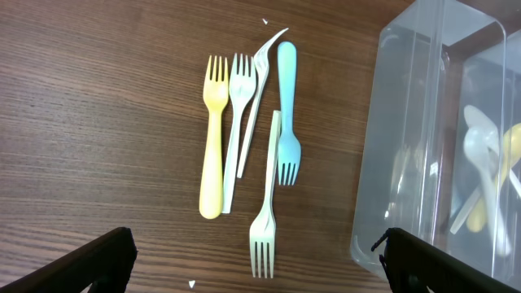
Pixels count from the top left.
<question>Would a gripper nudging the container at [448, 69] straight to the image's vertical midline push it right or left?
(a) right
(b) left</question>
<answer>b</answer>
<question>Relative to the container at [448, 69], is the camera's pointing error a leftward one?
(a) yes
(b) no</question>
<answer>a</answer>
